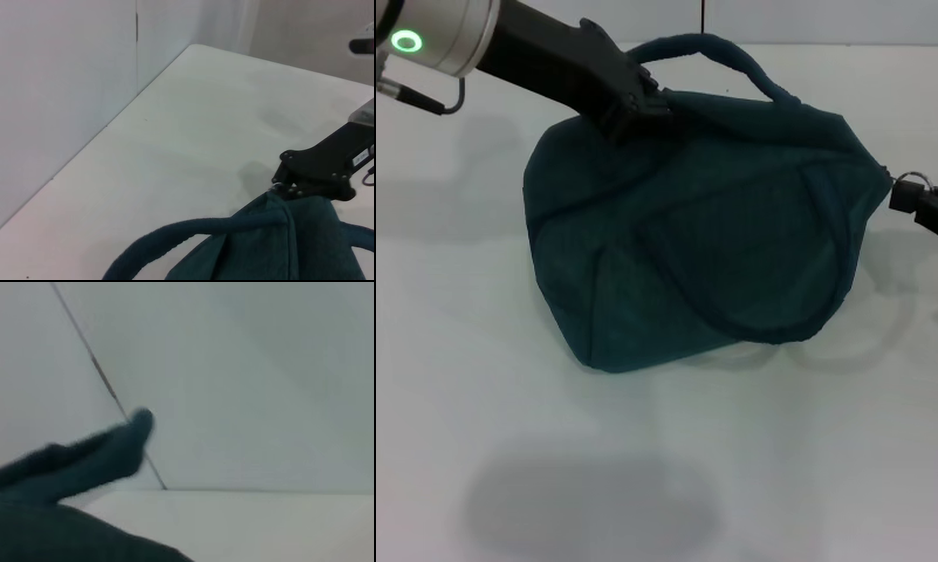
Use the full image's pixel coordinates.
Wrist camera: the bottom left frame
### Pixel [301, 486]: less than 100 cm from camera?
yes

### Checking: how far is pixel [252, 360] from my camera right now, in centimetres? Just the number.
55.4

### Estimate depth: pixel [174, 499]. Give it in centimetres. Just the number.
71.6

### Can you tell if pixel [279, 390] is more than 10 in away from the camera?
yes

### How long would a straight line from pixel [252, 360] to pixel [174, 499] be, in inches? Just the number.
8.1

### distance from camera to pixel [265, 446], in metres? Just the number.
0.601

